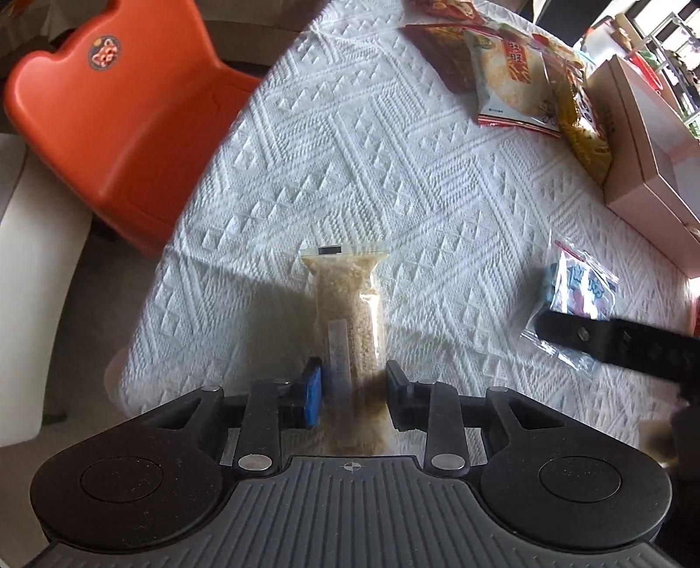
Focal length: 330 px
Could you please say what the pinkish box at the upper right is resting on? The covered table
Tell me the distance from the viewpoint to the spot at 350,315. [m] Approximately 0.137 metres
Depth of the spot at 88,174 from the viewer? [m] Approximately 0.330 metres
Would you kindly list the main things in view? There is a black gripper, a table with a white textured cover, several snack packets, a pinkish box and an orange chair.
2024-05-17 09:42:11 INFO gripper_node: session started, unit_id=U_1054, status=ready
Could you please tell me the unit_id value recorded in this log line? The unit_id recorded in the log line is U_1054.
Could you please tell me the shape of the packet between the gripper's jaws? Long and narrow
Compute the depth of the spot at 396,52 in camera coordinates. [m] Approximately 0.225 metres
